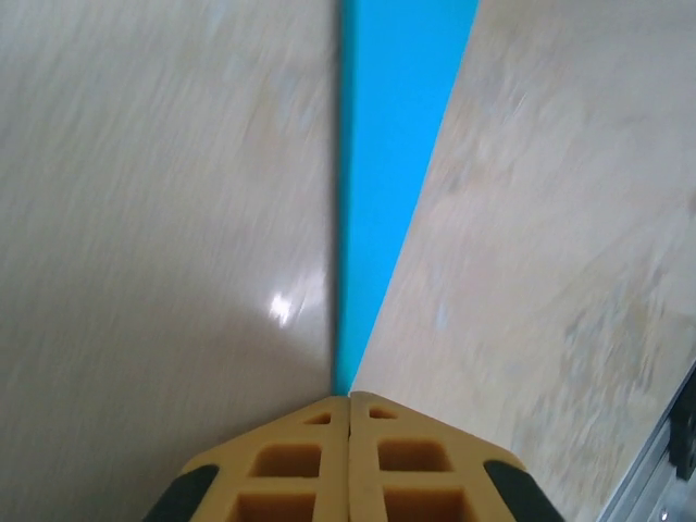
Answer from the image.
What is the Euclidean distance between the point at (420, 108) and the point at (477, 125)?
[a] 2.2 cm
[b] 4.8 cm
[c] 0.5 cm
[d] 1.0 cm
a
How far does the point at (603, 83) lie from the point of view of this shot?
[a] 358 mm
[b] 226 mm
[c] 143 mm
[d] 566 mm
c
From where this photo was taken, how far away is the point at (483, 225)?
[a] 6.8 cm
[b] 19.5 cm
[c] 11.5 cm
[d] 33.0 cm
c
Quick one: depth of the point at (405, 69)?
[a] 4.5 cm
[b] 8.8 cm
b
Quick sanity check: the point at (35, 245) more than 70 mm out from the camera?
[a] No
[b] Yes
a
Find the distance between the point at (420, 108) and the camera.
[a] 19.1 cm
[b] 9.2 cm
b
